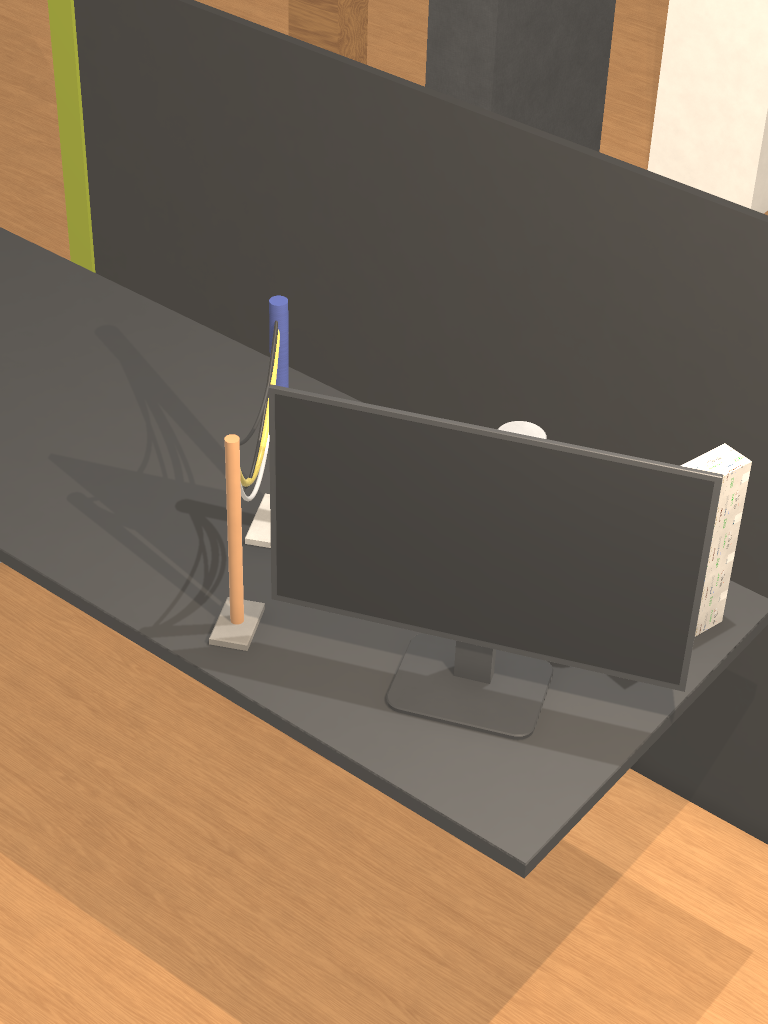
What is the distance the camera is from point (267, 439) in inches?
111.92

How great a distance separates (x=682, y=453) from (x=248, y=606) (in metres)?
0.895

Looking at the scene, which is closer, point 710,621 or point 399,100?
point 710,621

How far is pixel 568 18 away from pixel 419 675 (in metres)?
1.757

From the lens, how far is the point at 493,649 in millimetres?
2716

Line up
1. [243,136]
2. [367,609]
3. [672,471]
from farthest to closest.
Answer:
[243,136] → [367,609] → [672,471]

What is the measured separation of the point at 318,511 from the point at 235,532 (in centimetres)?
15.2

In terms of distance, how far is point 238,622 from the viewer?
283.0 centimetres

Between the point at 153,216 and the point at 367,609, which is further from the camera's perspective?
the point at 153,216

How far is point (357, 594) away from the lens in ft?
8.892

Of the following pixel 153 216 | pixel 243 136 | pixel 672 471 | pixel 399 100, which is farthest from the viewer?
pixel 153 216

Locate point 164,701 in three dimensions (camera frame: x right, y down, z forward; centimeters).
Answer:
(-45.9, 39.6, 393.4)

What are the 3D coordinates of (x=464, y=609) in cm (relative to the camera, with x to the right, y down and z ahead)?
(11.4, 13.8, 266.7)

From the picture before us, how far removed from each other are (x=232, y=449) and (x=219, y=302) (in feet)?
4.434

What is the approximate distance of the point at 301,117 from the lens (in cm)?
350.8

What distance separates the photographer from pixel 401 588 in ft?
8.786

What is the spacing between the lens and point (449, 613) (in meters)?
2.680

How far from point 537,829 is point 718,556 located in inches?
20.32

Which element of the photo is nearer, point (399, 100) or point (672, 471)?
point (672, 471)

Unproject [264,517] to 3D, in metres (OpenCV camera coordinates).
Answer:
(-0.193, 0.009, 3.034)

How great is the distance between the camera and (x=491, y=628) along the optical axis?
105.24 inches

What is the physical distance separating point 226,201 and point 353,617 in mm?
1305

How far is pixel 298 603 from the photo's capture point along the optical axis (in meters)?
2.756
